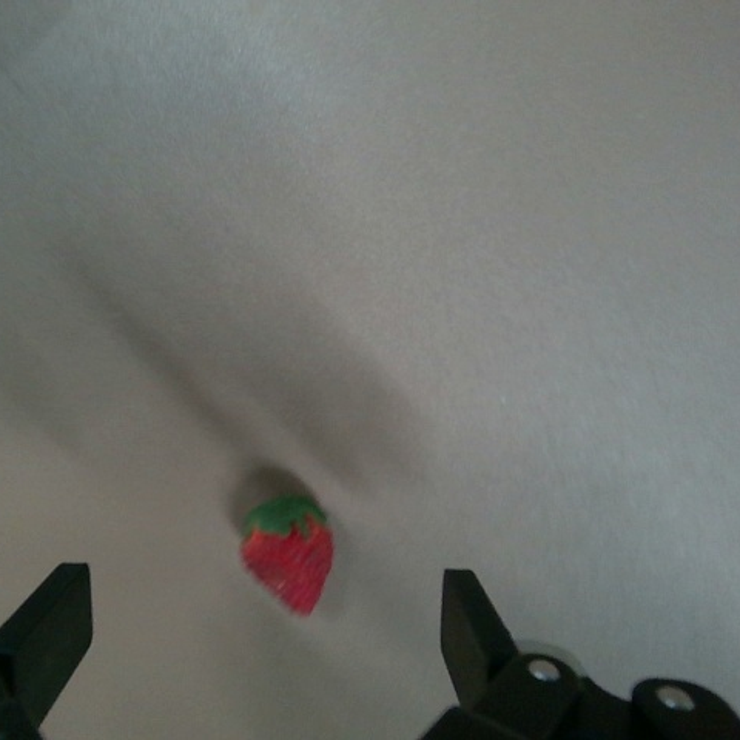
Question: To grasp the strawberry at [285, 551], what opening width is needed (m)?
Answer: approx. 0.033 metres

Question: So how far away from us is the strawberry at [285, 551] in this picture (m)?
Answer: approx. 0.186 metres

